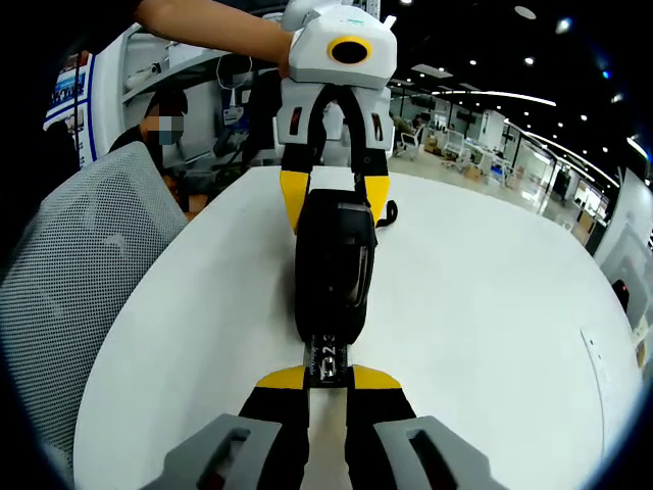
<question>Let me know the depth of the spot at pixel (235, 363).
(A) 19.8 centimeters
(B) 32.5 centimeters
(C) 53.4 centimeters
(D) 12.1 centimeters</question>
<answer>D</answer>
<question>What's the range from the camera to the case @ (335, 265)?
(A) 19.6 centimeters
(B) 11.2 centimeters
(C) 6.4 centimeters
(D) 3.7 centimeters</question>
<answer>B</answer>
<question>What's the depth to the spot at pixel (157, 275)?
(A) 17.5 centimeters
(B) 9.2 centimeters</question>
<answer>A</answer>
